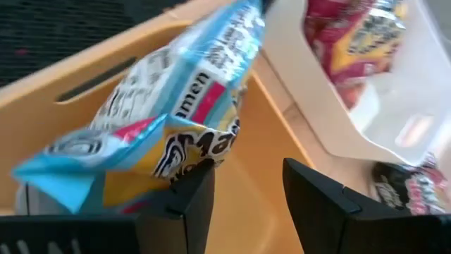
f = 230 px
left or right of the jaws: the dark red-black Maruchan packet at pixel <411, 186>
right
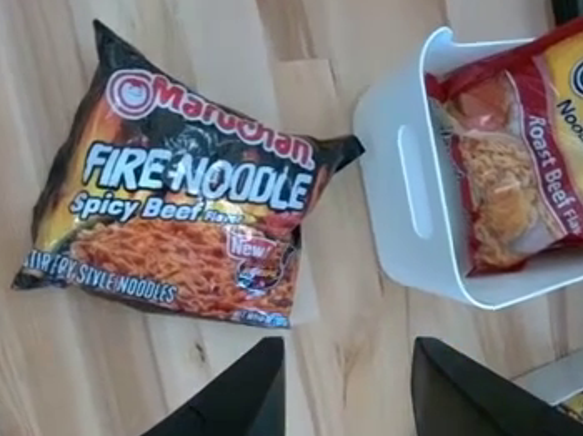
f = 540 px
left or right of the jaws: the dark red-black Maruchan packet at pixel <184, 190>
left
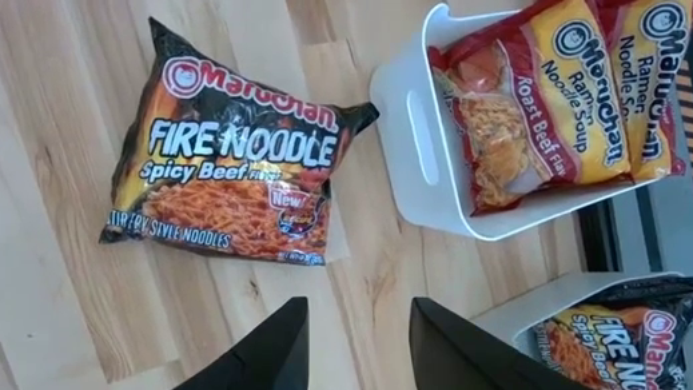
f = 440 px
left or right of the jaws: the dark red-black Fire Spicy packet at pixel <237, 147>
left
